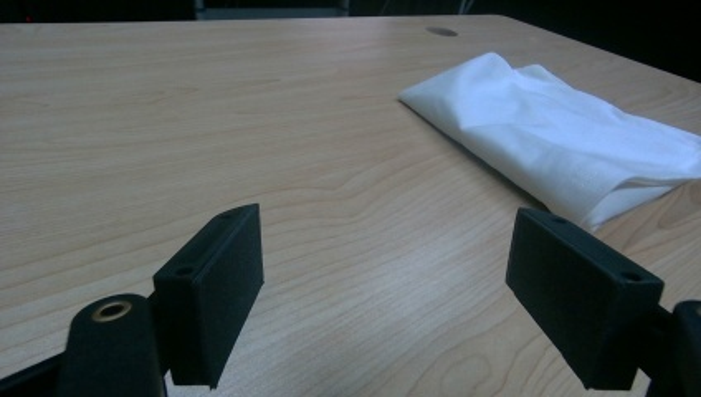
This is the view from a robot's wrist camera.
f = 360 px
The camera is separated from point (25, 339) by 12.7 cm.
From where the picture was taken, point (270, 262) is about 16.7 cm away.
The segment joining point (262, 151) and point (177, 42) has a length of 22.7 cm.
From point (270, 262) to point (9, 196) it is 13.8 cm.
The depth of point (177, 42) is 37.3 cm.
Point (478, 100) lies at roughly 27.6 cm from the camera.
